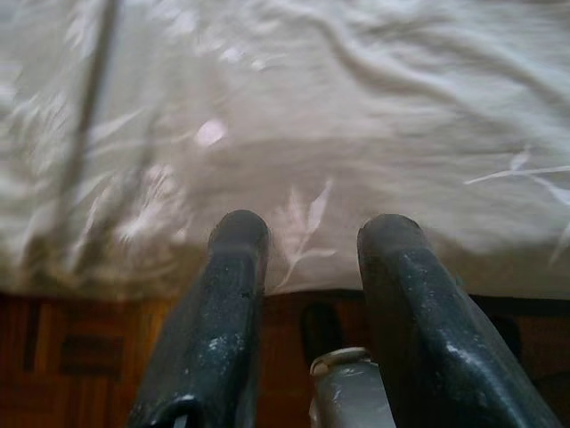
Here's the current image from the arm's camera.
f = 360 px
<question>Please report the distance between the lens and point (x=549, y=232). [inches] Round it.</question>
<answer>10</answer>
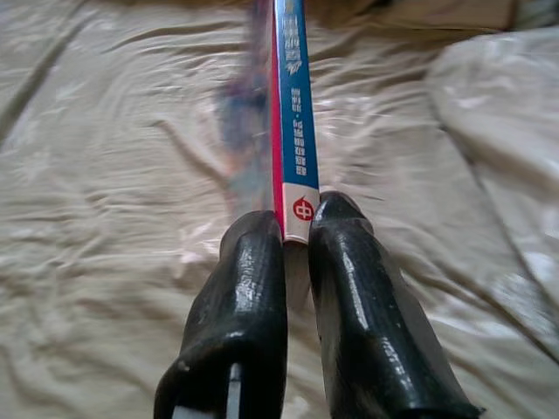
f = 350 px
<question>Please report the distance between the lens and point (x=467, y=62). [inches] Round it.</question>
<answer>19</answer>
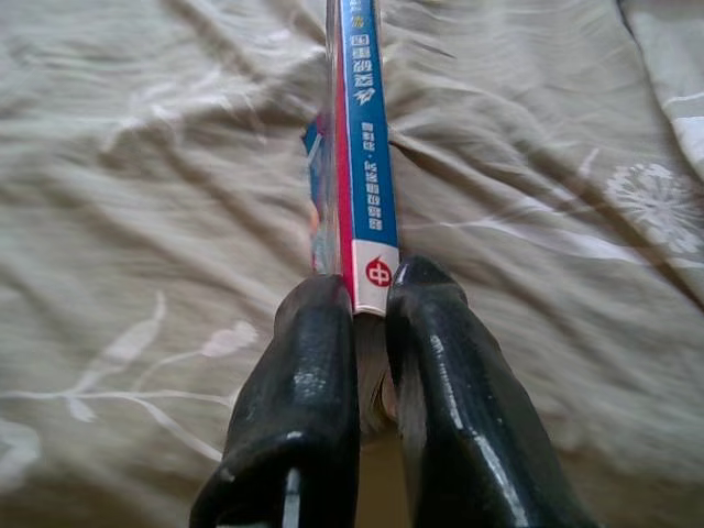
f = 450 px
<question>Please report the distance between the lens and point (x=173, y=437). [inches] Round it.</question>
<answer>9</answer>
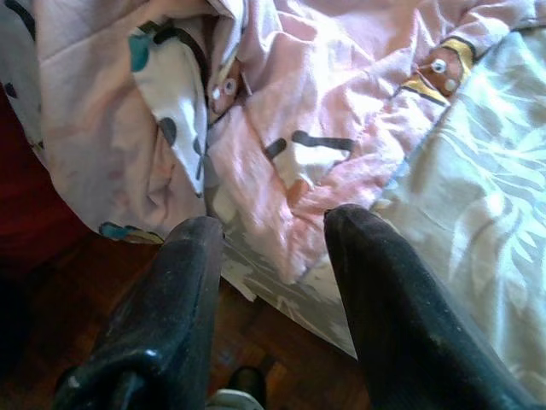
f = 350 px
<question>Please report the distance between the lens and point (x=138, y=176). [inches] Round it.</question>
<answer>12</answer>
